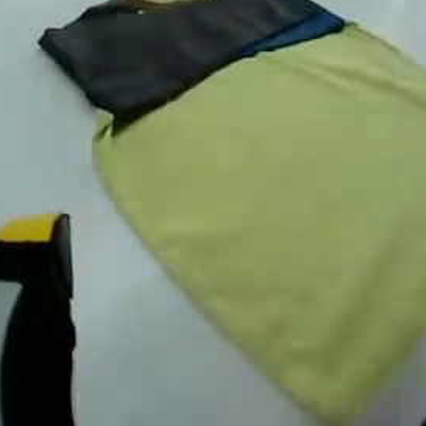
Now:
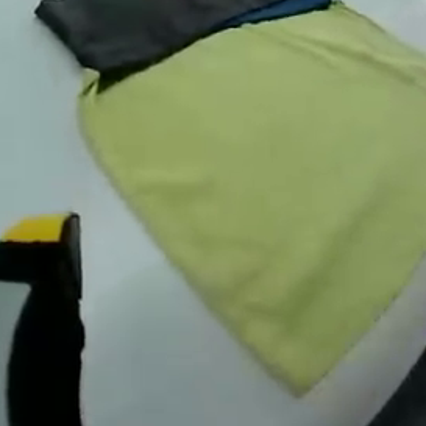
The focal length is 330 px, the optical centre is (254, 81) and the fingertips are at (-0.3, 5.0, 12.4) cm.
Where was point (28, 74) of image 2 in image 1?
[35, 112]
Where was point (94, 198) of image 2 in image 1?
[116, 245]
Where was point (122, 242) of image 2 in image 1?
[150, 295]
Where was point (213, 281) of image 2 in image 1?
[246, 332]
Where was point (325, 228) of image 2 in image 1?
[353, 268]
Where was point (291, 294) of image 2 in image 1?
[323, 337]
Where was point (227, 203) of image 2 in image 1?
[252, 249]
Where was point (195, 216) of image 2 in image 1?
[222, 265]
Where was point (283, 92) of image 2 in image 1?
[304, 127]
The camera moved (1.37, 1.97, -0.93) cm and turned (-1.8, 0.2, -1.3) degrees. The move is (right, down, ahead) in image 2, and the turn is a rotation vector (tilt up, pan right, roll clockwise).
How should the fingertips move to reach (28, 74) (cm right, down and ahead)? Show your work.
In image 1: (35, 112)
Lens distortion: too large to triangulate
Estimated depth ≈ 23.2 cm
Right of the camera ≈ -19.1 cm
Down from the camera ≈ -0.6 cm
Offset = (right, down, depth) − fingertips = (-19.1, -0.6, 23.2) − (-0.3, 5.0, 12.4) = (-18.8, -5.6, 10.8) cm
Between the fingers? no
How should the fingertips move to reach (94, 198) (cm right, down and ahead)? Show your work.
In image 1: (116, 245)
Lens distortion: too large to triangulate
Estimated depth ≈ 16.9 cm
Right of the camera ≈ -9.4 cm
Down from the camera ≈ 6.9 cm
Offset = (right, down, depth) − fingertips = (-9.4, 6.9, 16.9) − (-0.3, 5.0, 12.4) = (-9.1, 1.9, 4.5) cm
Between the fingers? no
